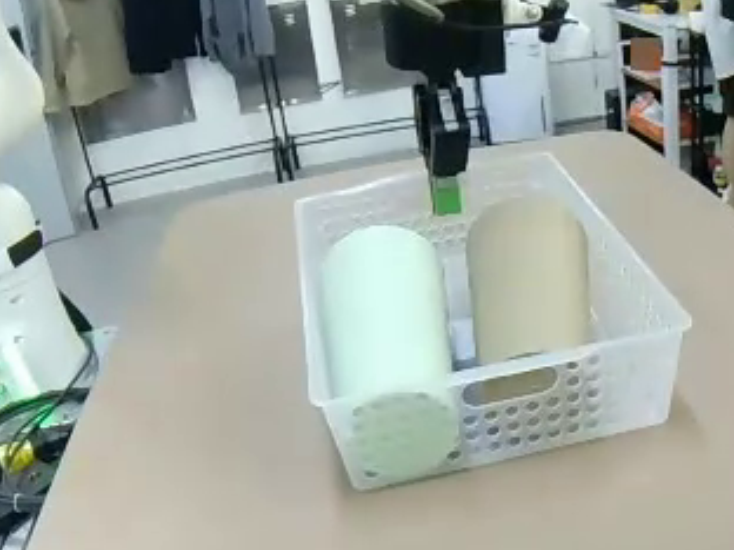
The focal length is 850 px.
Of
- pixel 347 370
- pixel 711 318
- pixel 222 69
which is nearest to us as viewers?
pixel 347 370

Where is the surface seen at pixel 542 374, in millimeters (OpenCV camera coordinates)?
(91, 52, 437)

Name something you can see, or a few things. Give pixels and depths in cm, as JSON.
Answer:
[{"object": "basket", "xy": [528, 417], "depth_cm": 45.6}]

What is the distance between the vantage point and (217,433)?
22.17 inches

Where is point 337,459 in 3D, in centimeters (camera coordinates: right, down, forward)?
(-1.9, 11.1, 51.3)

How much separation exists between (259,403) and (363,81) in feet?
11.310

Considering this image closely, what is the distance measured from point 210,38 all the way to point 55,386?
120.03 inches

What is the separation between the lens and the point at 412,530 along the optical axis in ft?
1.438

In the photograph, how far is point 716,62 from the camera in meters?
2.262

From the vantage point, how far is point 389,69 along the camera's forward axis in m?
3.874

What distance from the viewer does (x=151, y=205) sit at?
13.543ft

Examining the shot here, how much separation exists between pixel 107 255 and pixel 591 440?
3377 mm

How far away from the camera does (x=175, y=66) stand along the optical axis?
154.04 inches

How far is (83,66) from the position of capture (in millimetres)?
3726

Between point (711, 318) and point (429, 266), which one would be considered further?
point (711, 318)

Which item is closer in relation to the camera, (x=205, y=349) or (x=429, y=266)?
(x=429, y=266)

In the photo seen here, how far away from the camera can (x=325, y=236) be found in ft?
2.232

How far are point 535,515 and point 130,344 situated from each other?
1.382ft
